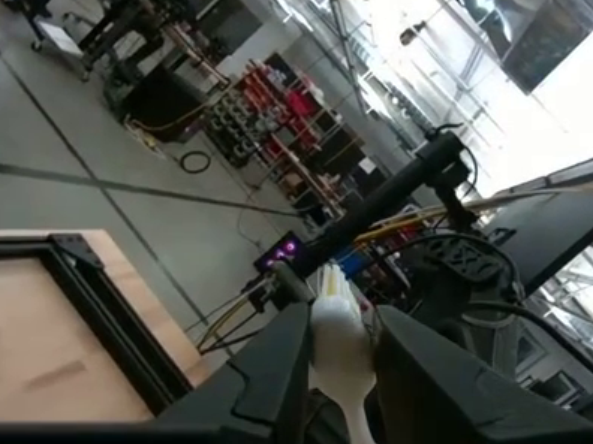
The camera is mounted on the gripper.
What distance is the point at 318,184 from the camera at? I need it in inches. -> 194.7 inches or so.
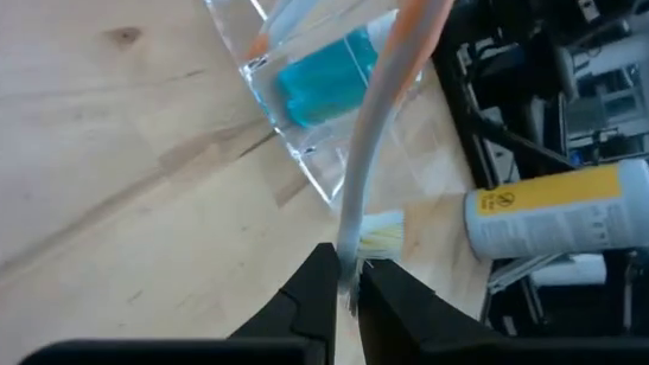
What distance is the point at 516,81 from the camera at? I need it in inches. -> 33.0 inches or so.
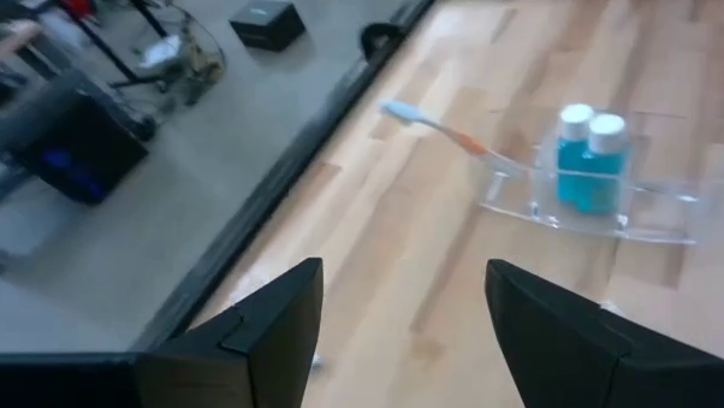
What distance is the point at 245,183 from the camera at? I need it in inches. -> 80.2 inches or so.
